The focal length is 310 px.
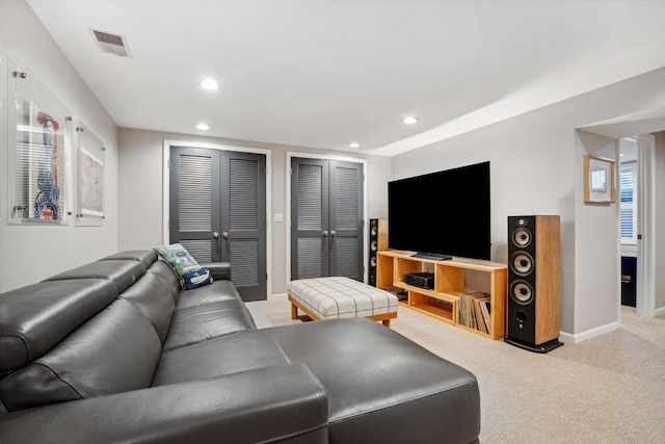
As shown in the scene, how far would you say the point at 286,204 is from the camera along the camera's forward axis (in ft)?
14.8

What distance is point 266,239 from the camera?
4.38 metres

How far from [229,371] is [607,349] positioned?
3145 mm

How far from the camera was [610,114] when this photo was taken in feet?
8.24

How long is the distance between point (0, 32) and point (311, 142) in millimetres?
3292

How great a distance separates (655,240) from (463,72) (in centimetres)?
320

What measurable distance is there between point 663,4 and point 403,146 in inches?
121

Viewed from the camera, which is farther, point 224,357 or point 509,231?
point 509,231

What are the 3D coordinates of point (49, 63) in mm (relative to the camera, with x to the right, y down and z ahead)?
(-1690, -943, 1829)

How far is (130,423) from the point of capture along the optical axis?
67 cm

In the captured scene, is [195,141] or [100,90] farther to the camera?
[195,141]

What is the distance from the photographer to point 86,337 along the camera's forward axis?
0.94 m

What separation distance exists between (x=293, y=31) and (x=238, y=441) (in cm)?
199

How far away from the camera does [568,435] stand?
5.21 feet

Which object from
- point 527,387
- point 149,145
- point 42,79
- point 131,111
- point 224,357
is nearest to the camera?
point 224,357

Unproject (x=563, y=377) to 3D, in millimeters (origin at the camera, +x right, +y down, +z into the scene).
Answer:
(1634, 1102, 2166)

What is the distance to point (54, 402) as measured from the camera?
742 millimetres

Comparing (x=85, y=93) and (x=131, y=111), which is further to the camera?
(x=131, y=111)

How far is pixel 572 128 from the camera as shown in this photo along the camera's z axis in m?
2.76

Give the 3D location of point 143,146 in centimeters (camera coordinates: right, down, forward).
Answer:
(-233, -94, 378)

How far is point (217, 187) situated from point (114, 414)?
12.0 feet

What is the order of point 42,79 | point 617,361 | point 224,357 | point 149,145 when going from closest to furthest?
point 224,357, point 42,79, point 617,361, point 149,145

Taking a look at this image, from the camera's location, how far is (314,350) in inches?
57.7
